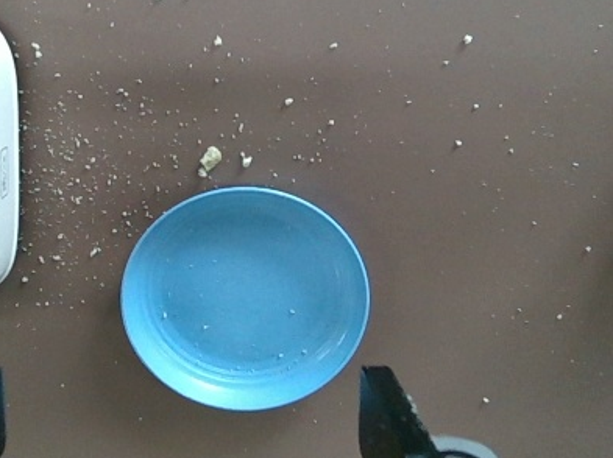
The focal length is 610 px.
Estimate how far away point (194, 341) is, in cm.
51.4
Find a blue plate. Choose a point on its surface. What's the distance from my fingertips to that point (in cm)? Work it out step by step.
Where the fingertips would meet: at (183, 379), depth ~ 16.4 cm
Blue plate: at (245, 288), depth ~ 49.8 cm
Forward = object depth - fingertip depth = 49.8 - 16.4 = 33.4 cm
Right of the fingertips ~ 3.0 cm
Down from the fingertips ~ 5.1 cm
Distance = sqrt(forward**2 + right**2 + down**2) = sqrt(33.4**2 + 3.0**2 + 5.1**2) = 33.9 cm
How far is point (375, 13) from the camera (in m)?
0.444
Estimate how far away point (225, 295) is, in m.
0.501
